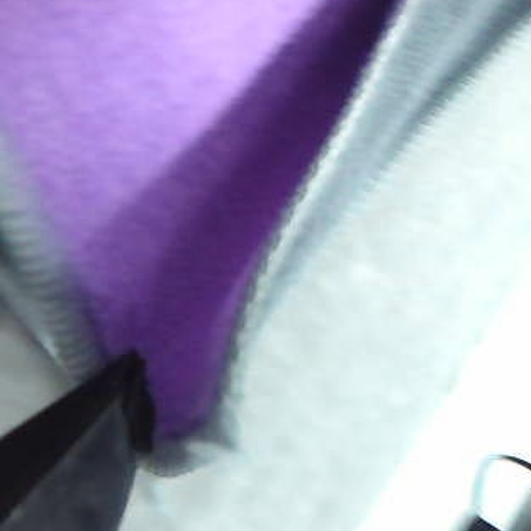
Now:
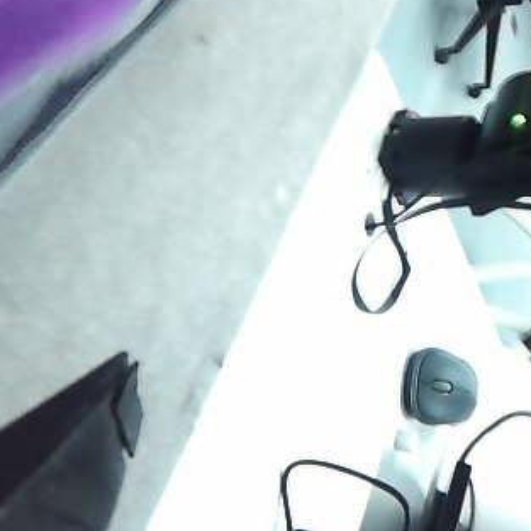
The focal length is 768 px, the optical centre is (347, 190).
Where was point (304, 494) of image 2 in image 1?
[492, 483]
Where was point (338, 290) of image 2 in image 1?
out of view
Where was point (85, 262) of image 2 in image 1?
[436, 223]
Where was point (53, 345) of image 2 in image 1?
[388, 308]
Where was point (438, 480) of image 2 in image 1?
out of view
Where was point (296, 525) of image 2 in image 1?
[477, 512]
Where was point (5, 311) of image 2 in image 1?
[370, 266]
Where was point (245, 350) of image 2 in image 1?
[502, 334]
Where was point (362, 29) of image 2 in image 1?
out of view
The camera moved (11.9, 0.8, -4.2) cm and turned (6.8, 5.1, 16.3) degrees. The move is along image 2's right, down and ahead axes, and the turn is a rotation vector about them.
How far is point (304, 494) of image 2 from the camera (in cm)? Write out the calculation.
Match in image 1: (492, 483)
Lens distortion: small
Corrected for the turn = (492, 483) rotated by (-6.8, -5.1, -16.3) degrees = (520, 539)
Shift in x = 520 − 304 = 216 px
Pixels from centre = 520 − 347 = 173 px
Depth = (focal length × move right − pixels from centre × move ahead) / shift = (768 × 11.9 − 173 × (-4.2)) / 216 = (9139.2 − (-726.6)) / 216 = 9865.8 / 216 = 45.7 cm
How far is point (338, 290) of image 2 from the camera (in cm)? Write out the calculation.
Match in image 1: out of view, so can't triangulate
Depth by eye ≈ 50.1 cm
